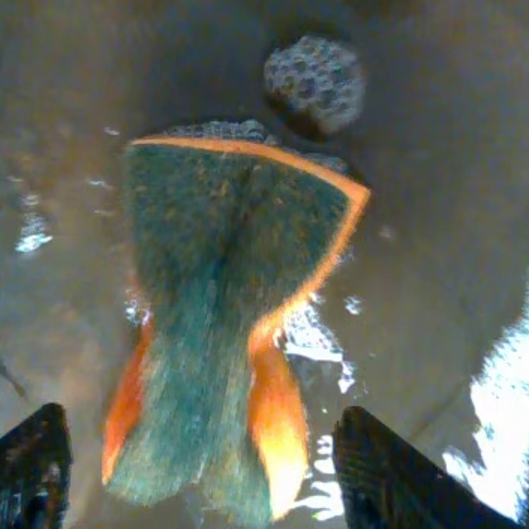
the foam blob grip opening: 26 mm
